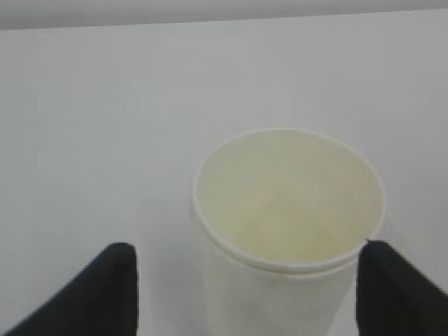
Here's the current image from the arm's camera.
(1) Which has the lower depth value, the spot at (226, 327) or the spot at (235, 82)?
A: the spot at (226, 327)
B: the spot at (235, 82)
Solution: A: the spot at (226, 327)
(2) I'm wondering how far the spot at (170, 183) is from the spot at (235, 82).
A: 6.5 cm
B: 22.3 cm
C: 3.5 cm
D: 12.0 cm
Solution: D: 12.0 cm
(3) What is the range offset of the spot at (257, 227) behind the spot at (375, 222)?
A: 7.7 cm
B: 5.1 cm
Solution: B: 5.1 cm
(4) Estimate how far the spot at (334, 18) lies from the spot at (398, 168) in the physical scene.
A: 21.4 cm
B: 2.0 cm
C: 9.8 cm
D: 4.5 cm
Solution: A: 21.4 cm
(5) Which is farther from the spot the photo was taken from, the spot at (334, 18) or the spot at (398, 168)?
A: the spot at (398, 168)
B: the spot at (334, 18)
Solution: B: the spot at (334, 18)
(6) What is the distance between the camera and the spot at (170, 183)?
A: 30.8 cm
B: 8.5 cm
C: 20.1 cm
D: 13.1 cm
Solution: A: 30.8 cm
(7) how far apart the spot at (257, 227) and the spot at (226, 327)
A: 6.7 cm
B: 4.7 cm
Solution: B: 4.7 cm
